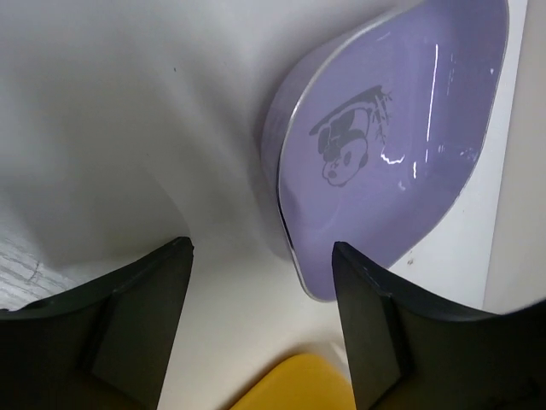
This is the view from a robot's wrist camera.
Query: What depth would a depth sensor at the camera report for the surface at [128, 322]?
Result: 8.8 centimeters
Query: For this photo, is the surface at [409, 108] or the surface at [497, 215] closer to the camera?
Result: the surface at [409, 108]
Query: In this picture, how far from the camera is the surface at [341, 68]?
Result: 15.3 centimeters
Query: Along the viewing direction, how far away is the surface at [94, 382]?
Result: 7.2 centimeters
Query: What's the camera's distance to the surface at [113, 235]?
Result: 12.7 centimeters
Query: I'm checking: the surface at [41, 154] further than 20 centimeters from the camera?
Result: nope
